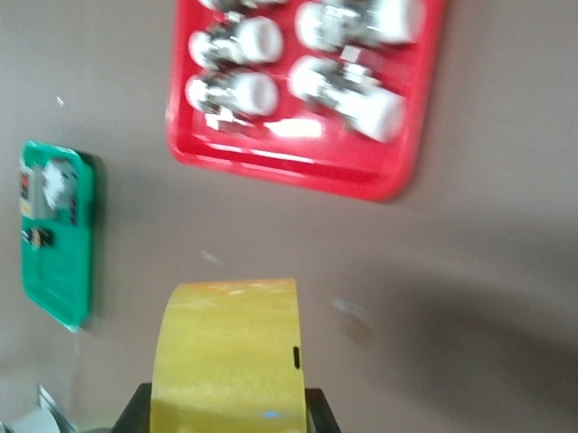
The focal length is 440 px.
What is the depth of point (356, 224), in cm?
43.5
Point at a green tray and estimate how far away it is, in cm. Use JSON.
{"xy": [57, 269], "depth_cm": 89.3}
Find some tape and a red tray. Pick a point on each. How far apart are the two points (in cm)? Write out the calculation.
Tape: pixel (227, 407), depth ≈ 13.6 cm
Red tray: pixel (296, 146), depth ≈ 46.8 cm
Gap in the image plane ≈ 16.3 cm
Depth gap = 46.8 - 13.6 = 33.2 cm
Distance = √(gap in the image plane² + depth gap²) = √(16.3² + 33.2²) = 37.0 cm
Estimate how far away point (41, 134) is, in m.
0.890
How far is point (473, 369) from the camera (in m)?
0.374
